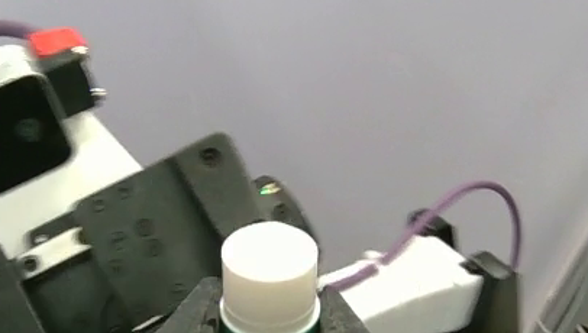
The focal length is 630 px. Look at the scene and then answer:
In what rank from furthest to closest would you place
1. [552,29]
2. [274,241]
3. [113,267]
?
[552,29]
[113,267]
[274,241]

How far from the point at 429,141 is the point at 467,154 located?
5.3 cm

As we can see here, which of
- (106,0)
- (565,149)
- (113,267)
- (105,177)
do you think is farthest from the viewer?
(565,149)

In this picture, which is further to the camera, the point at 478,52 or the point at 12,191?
the point at 478,52

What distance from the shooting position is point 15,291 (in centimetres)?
19.1

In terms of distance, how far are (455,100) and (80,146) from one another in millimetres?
599

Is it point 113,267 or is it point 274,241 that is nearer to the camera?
point 274,241

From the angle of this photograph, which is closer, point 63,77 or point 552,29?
point 63,77

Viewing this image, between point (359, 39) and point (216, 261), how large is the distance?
545mm

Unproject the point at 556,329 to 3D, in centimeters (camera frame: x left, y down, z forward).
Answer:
(-36.5, 22.6, 85.8)

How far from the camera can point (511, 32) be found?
0.735 meters

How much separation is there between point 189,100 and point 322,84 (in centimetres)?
15.7

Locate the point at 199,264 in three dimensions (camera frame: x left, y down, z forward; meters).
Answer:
(0.033, 0.034, 0.216)

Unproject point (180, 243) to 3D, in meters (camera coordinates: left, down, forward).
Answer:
(0.040, 0.027, 0.217)

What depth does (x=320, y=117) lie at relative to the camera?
0.758 meters

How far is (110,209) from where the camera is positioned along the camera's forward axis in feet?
0.706

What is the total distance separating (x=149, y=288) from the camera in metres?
0.212

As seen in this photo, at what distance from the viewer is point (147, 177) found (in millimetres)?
219

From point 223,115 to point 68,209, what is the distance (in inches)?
20.66

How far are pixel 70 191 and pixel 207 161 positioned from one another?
5.5cm

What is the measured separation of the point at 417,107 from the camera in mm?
761

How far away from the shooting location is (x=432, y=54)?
737mm

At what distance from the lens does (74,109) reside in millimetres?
229
